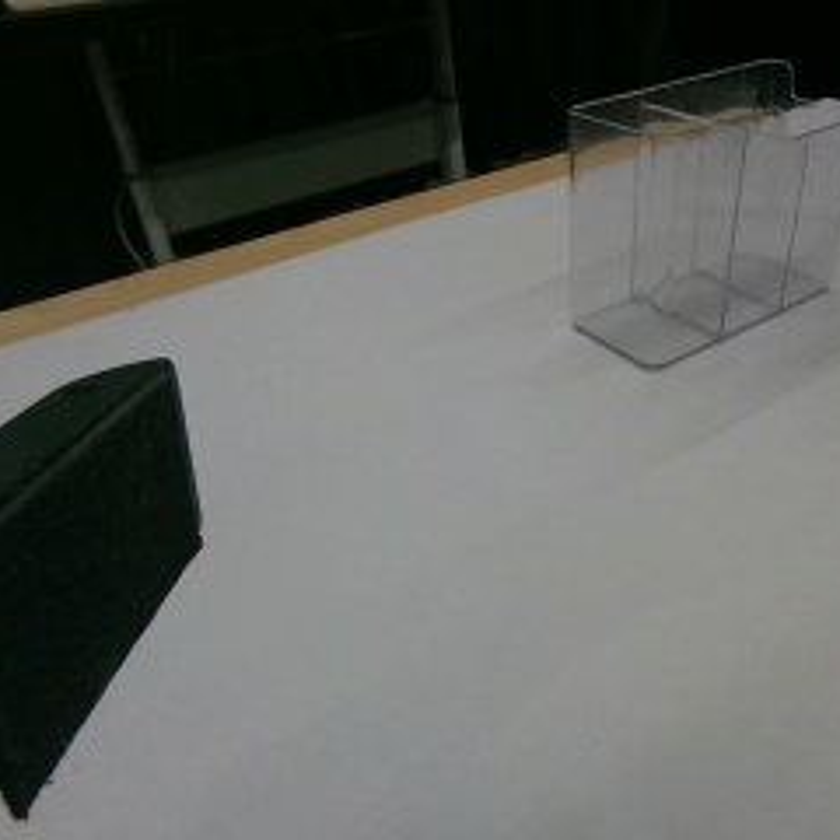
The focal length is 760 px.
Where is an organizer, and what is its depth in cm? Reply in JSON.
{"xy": [712, 159], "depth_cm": 30.2}
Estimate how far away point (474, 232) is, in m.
0.493
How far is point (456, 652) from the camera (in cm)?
22.7
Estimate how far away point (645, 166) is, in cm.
30.8
